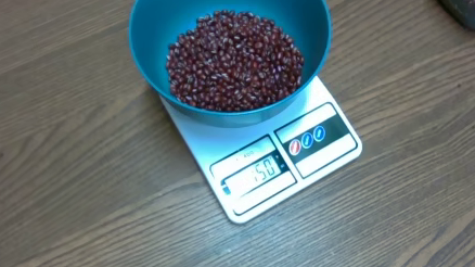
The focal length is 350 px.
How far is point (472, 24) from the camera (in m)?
0.40
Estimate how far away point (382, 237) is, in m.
0.34
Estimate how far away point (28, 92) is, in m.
0.39
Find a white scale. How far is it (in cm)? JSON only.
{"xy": [265, 159], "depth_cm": 34.3}
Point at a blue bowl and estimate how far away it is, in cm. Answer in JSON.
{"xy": [176, 0], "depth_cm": 33.5}
